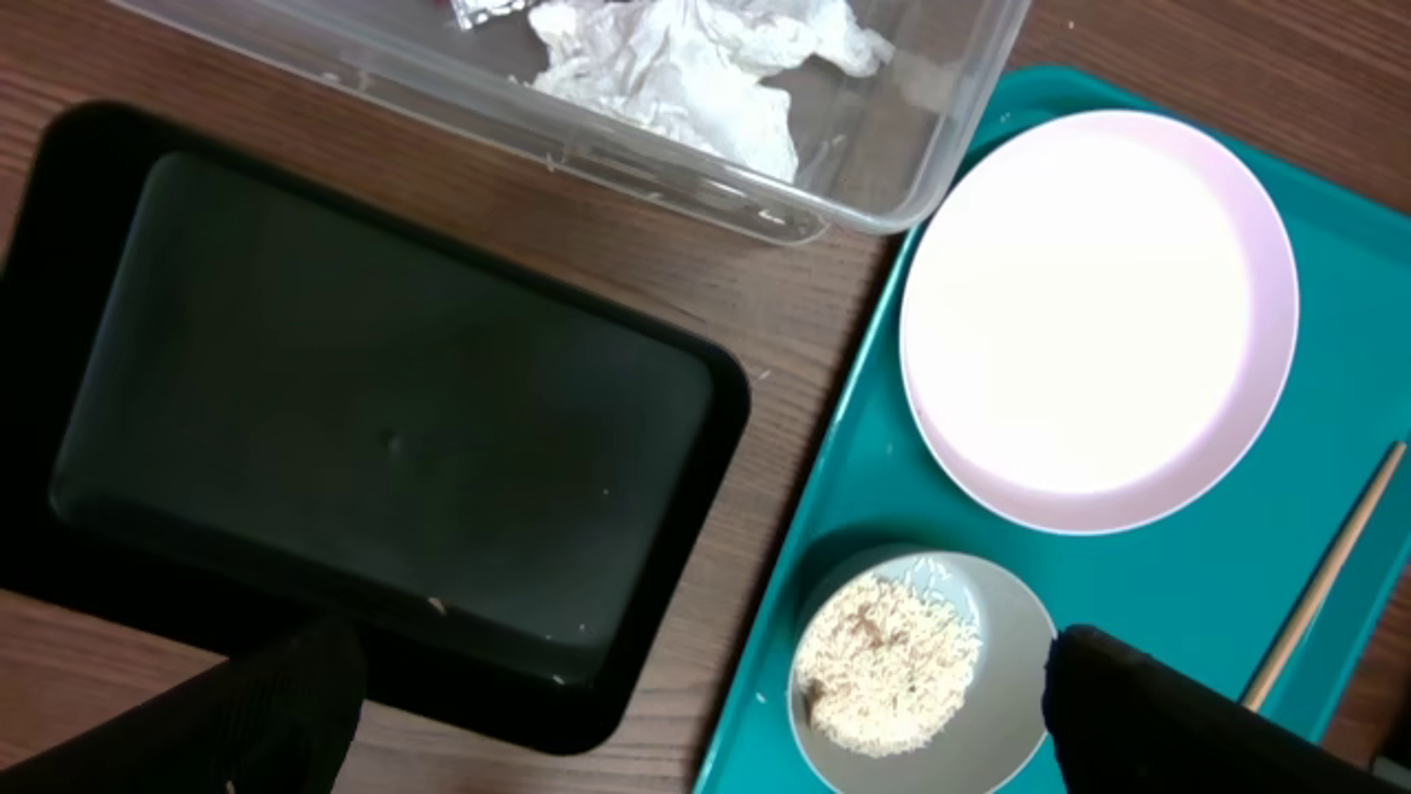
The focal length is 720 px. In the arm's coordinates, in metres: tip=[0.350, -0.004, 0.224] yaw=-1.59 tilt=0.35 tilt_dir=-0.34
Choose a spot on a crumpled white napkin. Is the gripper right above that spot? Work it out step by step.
Crumpled white napkin: at (706, 54)
Spot straight below the gripper: (646, 411)
Gap right in the picture ≈ 0.021 m
Gap up in the picture ≈ 0.141 m
Picture right, in the arm's axes = (cos(yaw), sin(yaw)) = (cos(-1.59), sin(-1.59)) = (-0.019, -1.000)
Picture up, in the arm's axes = (-sin(yaw), cos(yaw)) = (1.000, -0.019)
Move = gap right × picture right + gap up × picture up = 0.021 × (-0.019, -1.000) + 0.141 × (1.000, -0.019) = (0.141, -0.024) m
New position = tip + move = (0.350, -0.004) + (0.141, -0.024) = (0.491, -0.028) m
Length of the move = √(0.141² + (-0.024)²) = 0.143 m
Lined up (within 0.02 m)? 0.143 ≥ 0.02, so no
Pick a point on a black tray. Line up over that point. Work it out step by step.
Black tray: at (378, 420)
Spot straight below the gripper: (646, 411)
Gap right in the picture ≈ -0.117 m
Gap up in the picture ≈ -0.003 m
Picture right, in the arm's axes = (cos(yaw), sin(yaw)) = (cos(-1.59), sin(-1.59)) = (-0.019, -1.000)
Picture up, in the arm's axes = (-sin(yaw), cos(yaw)) = (1.000, -0.019)
Move = gap right × picture right + gap up × picture up = -0.117 × (-0.019, -1.000) + (-0.003) × (1.000, -0.019) = (-0.001, 0.117) m
New position = tip + move = (0.350, -0.004) + (-0.001, 0.117) = (0.349, 0.113) m
Length of the move = √((-0.001)² + 0.117²) = 0.117 m
Lined up before the move (within 0.02 m)? 0.117 ≥ 0.02, so no
